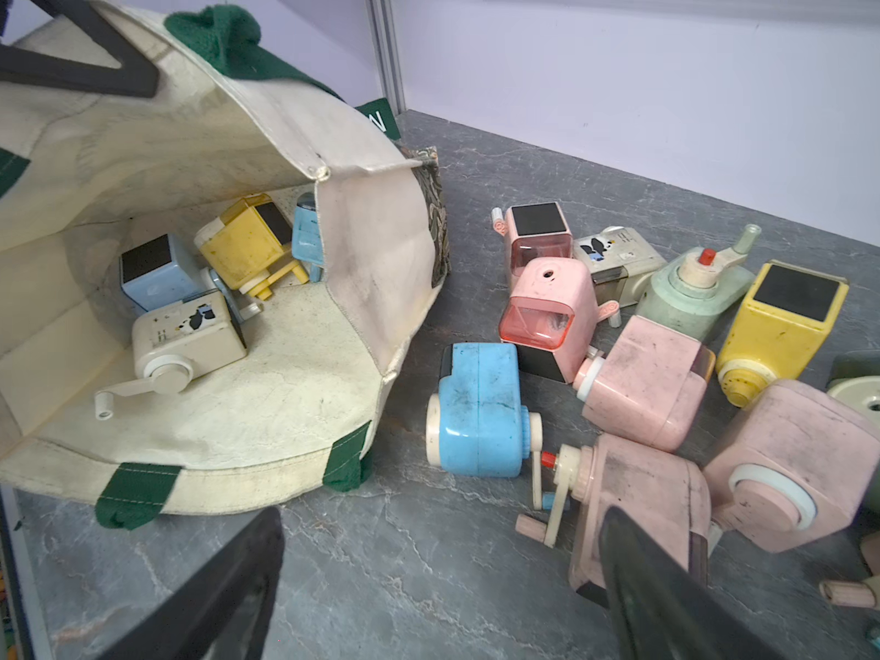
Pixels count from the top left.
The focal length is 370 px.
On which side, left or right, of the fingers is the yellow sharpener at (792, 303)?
right

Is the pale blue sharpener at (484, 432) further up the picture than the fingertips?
yes

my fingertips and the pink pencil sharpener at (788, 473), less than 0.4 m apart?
yes

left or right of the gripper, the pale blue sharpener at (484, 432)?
right

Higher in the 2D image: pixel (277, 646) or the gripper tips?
the gripper tips

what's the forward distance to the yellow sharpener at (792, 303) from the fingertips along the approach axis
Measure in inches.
6.4 in

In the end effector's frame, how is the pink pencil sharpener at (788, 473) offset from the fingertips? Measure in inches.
right: 7.0 in, then down: 2.4 in, then forward: 3.0 in

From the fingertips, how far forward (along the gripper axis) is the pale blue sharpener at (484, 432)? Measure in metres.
0.125 m

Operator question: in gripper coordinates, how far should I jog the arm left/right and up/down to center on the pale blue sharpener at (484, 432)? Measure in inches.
right: 1.2 in, then down: 3.1 in

